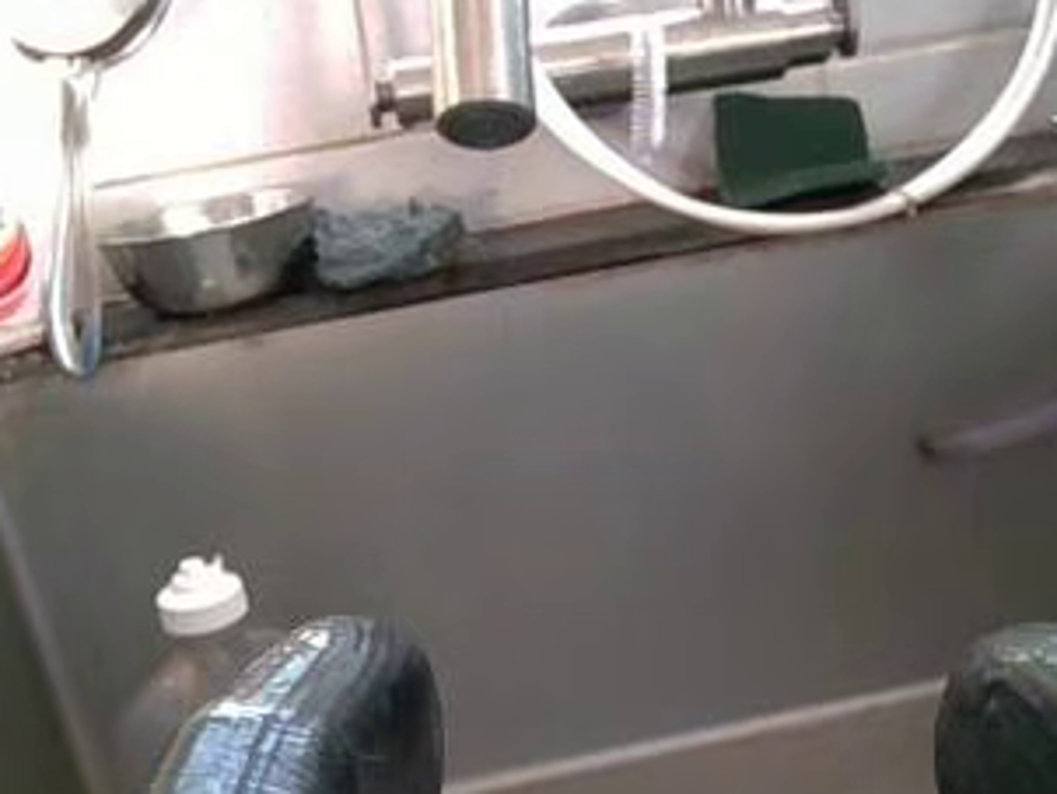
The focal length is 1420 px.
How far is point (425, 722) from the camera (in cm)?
9.5
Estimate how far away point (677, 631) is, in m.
0.600
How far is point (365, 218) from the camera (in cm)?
53.9
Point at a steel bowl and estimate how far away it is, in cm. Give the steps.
Pixel: (204, 253)
Endpoints: (113, 270), (310, 238)
Span in the image = sqrt((310 - 113)^2 + (270 - 238)^2) = 200 px
Actual span: about 7.3 cm
Distance from the camera = focal length * actual span / span in the image = 1420 * 7.3 / 200 = 51.8 cm
